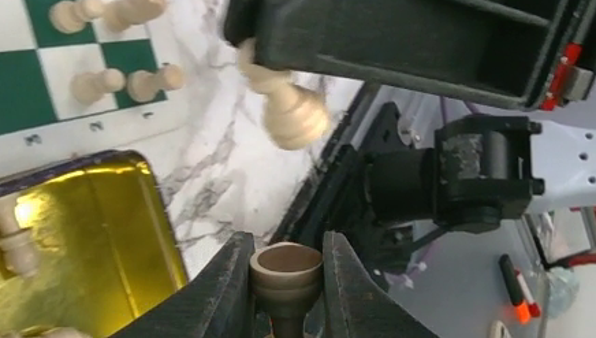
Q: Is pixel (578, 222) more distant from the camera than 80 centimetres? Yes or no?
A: yes
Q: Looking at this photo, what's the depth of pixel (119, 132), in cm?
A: 32.6
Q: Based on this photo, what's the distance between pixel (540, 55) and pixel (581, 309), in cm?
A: 270.0
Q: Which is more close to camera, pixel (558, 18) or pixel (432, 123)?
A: pixel (558, 18)
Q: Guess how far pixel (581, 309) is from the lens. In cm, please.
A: 250.8
